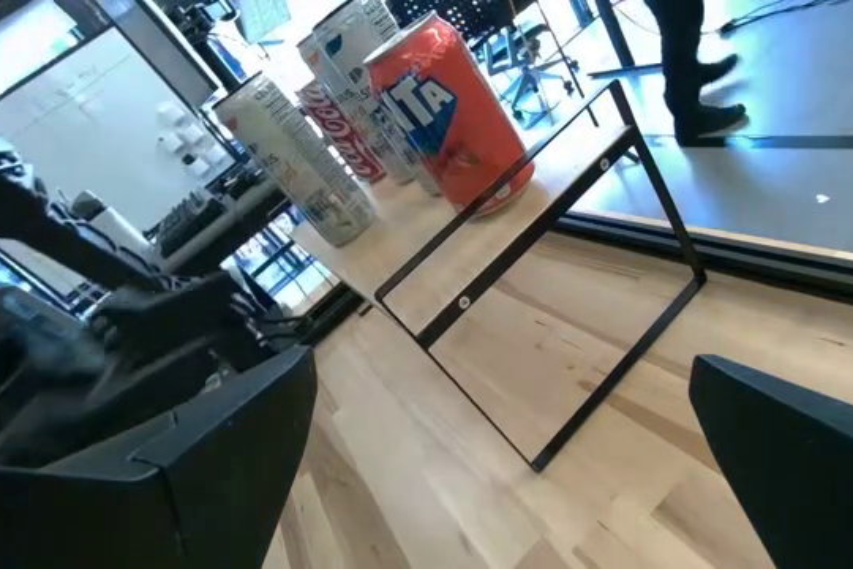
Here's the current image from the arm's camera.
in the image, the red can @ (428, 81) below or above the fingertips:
Above.
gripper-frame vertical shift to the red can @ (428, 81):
Up: 62 mm.
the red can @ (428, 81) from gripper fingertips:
232 mm.
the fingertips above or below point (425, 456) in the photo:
Above.
